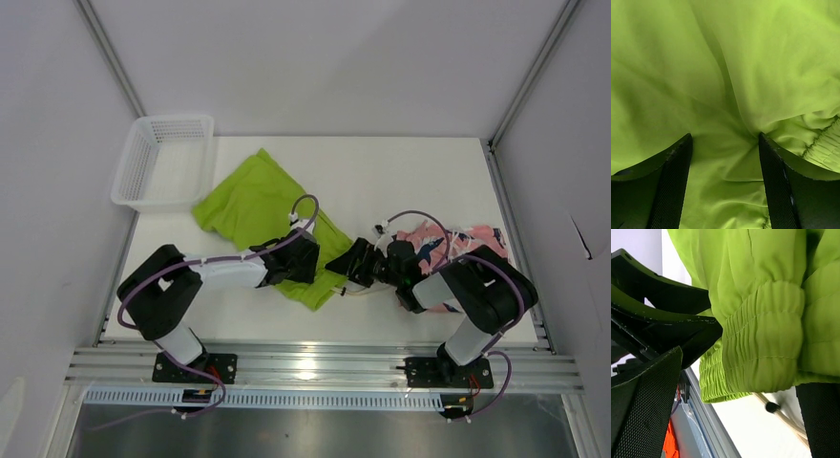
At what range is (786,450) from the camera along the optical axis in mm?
158

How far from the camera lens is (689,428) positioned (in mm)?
457

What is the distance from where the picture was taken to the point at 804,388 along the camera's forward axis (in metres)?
0.105

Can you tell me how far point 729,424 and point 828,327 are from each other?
221mm

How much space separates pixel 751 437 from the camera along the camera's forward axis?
0.209 m

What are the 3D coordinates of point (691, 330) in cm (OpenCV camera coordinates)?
(-3.1, -1.2, 16.9)

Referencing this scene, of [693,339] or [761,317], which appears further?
[693,339]

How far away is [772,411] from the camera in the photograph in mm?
161

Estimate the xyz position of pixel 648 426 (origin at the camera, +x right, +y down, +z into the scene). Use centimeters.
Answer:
(-3.6, 3.9, 8.8)

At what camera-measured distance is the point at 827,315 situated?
0.260 ft

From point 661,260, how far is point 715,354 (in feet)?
1.973

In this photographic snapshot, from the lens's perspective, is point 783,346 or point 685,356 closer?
point 783,346

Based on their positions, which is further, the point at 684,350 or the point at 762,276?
the point at 684,350

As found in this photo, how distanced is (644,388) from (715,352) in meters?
0.107

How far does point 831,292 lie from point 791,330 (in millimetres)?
25

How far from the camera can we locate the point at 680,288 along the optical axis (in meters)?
0.216

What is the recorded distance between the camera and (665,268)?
2.041ft

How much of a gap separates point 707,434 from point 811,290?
0.333 metres

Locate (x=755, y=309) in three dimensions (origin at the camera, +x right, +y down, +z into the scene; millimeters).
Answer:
(16, -18, 94)

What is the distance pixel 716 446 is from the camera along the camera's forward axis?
1.025 ft
